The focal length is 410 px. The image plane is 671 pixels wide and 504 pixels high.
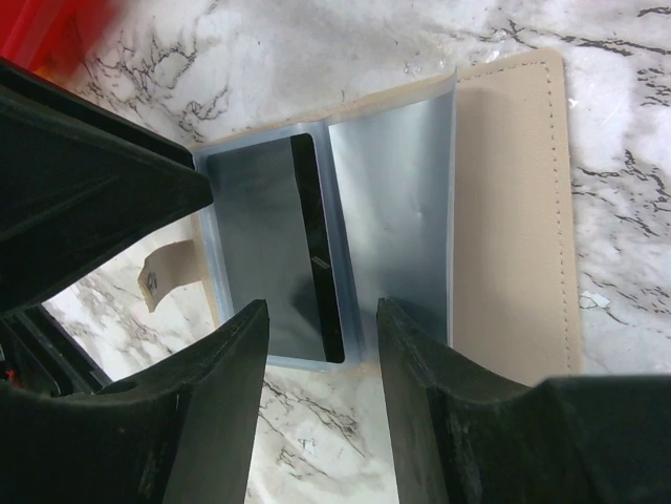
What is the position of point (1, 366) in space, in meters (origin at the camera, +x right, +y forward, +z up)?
(-0.290, 0.351, -0.097)

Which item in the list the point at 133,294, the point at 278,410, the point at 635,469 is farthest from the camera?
the point at 133,294

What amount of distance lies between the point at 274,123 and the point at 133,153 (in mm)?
55

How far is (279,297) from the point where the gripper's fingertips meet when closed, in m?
0.031

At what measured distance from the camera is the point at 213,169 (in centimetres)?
17.9

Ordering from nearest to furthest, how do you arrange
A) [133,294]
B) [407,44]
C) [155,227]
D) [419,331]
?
[419,331], [407,44], [155,227], [133,294]

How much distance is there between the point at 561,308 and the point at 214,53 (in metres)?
0.165

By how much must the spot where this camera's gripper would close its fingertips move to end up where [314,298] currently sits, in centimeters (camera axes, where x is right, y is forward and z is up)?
(-0.4, 1.5, 0.2)

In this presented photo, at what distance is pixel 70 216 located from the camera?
12.9 centimetres

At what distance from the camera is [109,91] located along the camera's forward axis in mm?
217

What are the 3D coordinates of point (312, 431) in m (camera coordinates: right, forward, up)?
(-0.012, 0.191, -0.082)

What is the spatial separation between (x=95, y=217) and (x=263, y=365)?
0.074 metres

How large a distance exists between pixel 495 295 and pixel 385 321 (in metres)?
0.039

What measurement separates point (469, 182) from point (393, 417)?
0.075 m

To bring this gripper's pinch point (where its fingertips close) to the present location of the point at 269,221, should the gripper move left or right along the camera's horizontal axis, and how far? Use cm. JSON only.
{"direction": "left", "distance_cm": 2.2}

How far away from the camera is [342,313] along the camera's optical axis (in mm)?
161

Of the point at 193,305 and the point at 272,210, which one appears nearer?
the point at 272,210

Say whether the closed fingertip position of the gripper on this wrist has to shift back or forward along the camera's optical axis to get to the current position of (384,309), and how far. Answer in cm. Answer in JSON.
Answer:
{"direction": "back", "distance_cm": 2.2}

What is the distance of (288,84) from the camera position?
15.8 cm

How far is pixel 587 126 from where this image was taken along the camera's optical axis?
0.111 metres

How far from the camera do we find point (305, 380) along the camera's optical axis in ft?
0.613

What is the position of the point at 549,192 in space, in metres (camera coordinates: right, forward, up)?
(0.062, 0.120, 0.018)

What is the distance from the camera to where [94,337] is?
28.4cm

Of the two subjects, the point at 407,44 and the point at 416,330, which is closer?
the point at 416,330

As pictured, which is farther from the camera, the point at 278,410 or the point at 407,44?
the point at 278,410

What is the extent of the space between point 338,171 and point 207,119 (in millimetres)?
74

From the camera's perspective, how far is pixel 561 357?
0.127 meters
